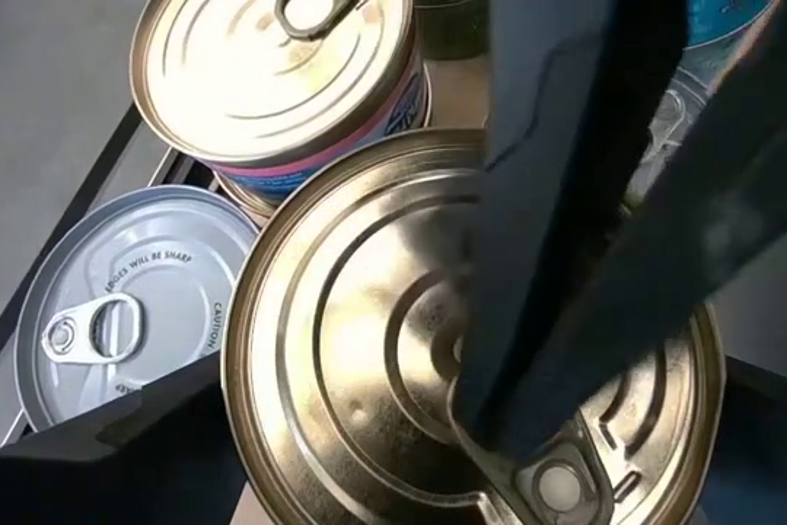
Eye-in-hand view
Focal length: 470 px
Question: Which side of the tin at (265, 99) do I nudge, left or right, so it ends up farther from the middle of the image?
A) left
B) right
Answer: B

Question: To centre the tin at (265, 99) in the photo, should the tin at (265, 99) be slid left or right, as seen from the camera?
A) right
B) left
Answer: A

